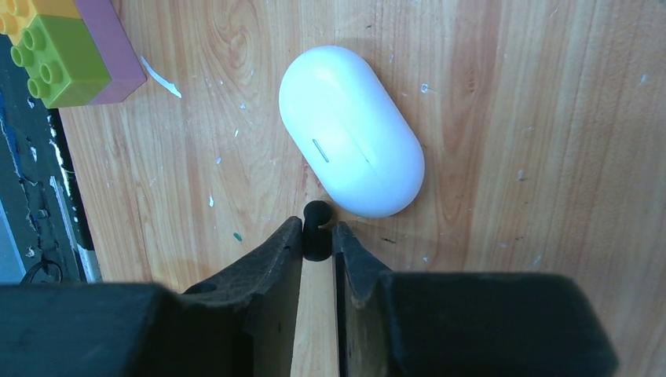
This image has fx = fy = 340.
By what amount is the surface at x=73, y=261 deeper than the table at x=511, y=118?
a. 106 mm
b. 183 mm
b.
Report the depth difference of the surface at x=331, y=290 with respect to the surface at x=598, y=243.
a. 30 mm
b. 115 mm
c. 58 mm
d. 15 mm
c.
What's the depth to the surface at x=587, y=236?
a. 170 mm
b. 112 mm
b.
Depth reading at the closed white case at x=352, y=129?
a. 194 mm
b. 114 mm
b.
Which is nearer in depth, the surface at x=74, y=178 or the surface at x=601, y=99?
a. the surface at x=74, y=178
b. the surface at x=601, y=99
b.
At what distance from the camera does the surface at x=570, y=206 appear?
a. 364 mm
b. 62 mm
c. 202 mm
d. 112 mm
d.
